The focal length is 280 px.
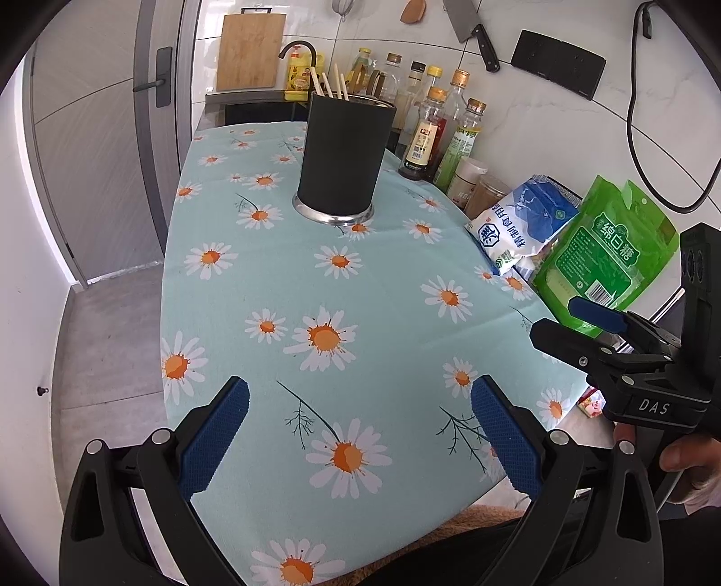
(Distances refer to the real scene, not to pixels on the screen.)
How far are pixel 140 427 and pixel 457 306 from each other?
4.089ft

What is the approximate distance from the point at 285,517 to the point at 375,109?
38.4 centimetres

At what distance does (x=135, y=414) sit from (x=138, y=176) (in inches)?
42.38

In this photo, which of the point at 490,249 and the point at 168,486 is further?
the point at 490,249

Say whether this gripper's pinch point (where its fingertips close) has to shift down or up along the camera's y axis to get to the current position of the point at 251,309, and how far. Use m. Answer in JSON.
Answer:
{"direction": "up", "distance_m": 0.027}

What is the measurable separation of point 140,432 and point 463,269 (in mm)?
1270

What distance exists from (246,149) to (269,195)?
225 millimetres

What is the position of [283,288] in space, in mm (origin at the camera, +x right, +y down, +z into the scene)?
(-80, -14, 273)

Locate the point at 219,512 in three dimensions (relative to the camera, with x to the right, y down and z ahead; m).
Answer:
(-0.099, 0.145, 0.131)

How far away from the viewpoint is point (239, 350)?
0.219 metres

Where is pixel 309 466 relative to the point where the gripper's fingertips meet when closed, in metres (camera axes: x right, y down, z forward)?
(-0.037, 0.083, 0.042)

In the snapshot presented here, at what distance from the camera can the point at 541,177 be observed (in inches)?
14.05

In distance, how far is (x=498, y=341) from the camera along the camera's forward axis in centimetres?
28.9

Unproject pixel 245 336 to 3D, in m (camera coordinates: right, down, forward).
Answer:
(-0.103, 0.031, 0.229)

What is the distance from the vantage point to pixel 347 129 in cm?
27.0

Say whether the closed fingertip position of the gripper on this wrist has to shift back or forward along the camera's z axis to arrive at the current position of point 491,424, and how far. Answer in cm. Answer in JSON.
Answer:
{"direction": "back", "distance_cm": 4.7}

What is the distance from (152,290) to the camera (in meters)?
1.212

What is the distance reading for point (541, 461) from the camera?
55 mm

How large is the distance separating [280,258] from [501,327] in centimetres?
27.1

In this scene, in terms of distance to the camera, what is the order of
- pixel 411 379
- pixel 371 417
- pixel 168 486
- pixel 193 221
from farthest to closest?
pixel 193 221 → pixel 411 379 → pixel 371 417 → pixel 168 486

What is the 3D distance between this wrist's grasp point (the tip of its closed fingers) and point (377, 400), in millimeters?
100

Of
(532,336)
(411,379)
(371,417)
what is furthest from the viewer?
(411,379)

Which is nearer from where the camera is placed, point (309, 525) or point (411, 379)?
point (309, 525)

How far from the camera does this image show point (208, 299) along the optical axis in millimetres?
243

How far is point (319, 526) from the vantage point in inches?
5.64

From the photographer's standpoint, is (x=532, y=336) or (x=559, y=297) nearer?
(x=532, y=336)

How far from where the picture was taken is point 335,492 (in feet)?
0.534
